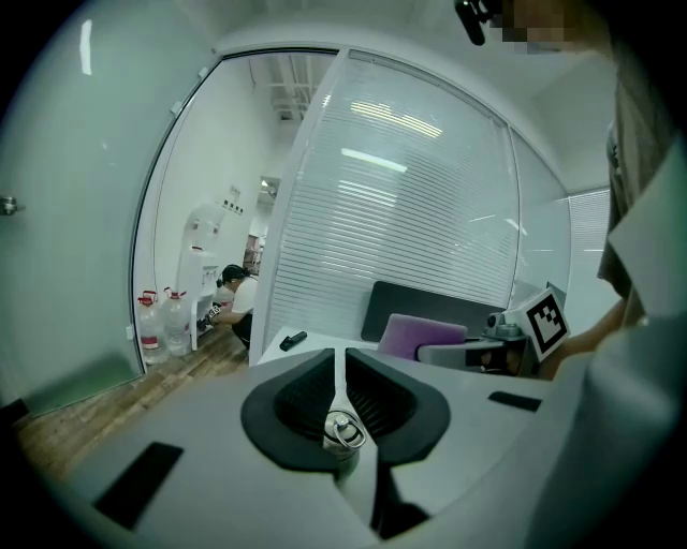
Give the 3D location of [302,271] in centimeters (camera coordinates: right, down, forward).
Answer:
(-15.6, -0.1, 61.6)

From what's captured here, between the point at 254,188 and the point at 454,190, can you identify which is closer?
the point at 454,190

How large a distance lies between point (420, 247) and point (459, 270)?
0.826 feet

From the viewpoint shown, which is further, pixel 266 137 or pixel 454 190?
pixel 266 137

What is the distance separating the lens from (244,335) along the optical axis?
1244 millimetres

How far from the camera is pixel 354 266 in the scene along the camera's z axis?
63.4cm

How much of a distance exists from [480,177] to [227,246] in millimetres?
2704

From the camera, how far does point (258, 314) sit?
0.579 metres

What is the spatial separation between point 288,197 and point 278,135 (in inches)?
120.79

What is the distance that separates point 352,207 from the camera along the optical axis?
61.8 centimetres

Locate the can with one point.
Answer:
[344, 431]

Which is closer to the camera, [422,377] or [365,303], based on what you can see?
[422,377]

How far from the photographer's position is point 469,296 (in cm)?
69.3

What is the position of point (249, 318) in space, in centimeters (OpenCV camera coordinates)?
(-78.1, 39.7, 123.0)

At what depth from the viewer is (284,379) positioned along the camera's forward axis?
0.220 ft

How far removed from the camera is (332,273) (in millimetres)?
627

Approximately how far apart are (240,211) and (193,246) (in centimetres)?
108.1

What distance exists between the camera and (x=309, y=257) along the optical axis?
616 millimetres
